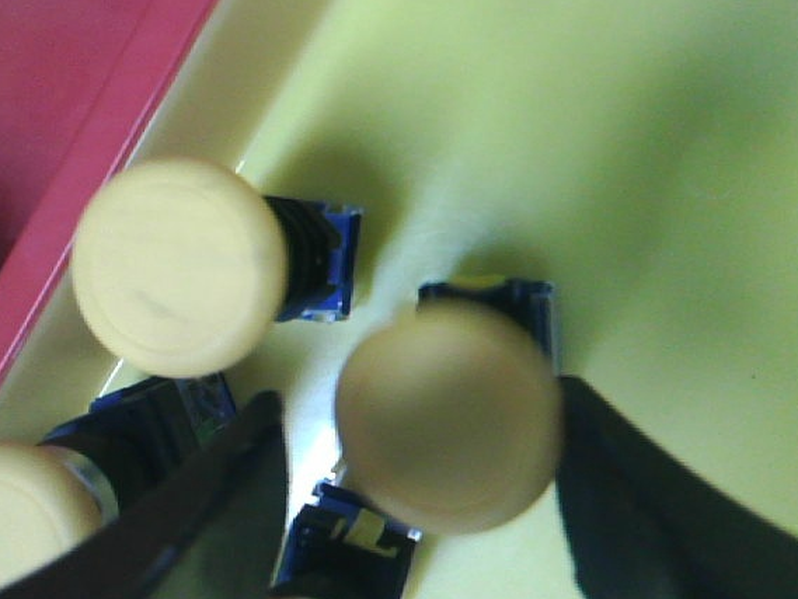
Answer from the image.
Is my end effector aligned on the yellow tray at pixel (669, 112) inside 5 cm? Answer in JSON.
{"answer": false}

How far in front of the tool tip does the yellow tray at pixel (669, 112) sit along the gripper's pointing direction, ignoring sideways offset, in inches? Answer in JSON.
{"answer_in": 3.2}

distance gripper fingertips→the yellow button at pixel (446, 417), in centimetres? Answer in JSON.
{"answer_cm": 1.0}

